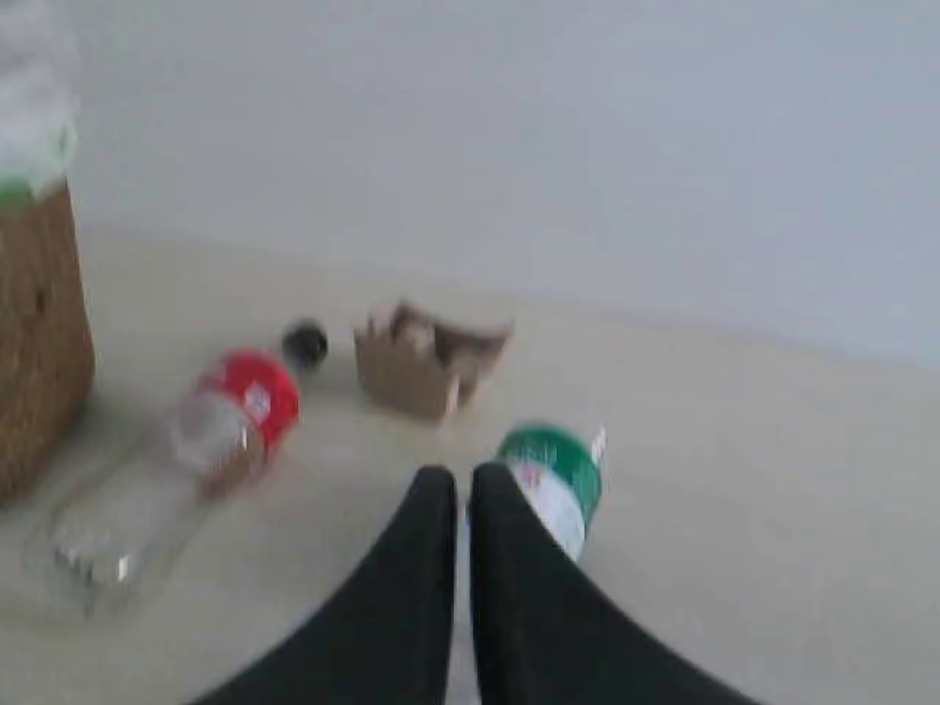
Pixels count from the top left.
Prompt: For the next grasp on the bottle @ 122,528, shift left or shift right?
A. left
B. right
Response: A

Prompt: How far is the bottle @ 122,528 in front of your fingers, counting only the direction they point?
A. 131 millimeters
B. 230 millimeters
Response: B

